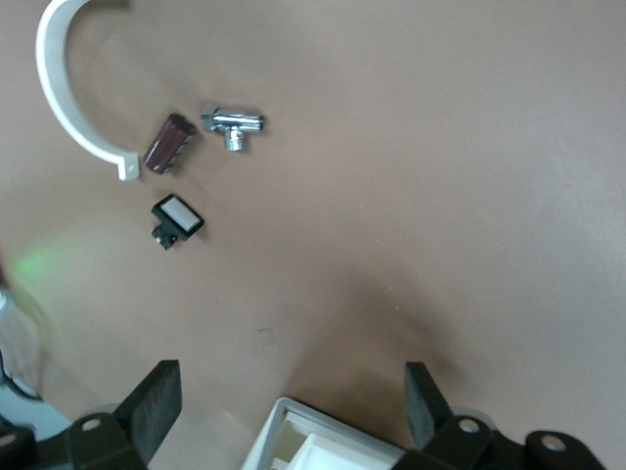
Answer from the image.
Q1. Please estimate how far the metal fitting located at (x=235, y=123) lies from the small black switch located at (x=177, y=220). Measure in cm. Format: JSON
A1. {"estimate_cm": 12.8}

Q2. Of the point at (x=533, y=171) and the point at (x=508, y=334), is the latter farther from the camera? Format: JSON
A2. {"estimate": true}

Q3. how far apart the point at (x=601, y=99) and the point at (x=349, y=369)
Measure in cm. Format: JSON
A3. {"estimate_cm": 38.3}

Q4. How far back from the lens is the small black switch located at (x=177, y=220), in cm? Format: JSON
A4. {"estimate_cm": 41.4}

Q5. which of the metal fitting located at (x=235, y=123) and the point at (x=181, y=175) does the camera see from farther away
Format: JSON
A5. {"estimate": "point at (x=181, y=175)"}

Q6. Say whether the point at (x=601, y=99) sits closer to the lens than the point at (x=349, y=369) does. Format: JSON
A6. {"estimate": true}

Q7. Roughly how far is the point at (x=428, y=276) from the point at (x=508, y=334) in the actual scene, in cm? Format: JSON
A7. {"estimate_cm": 11.1}

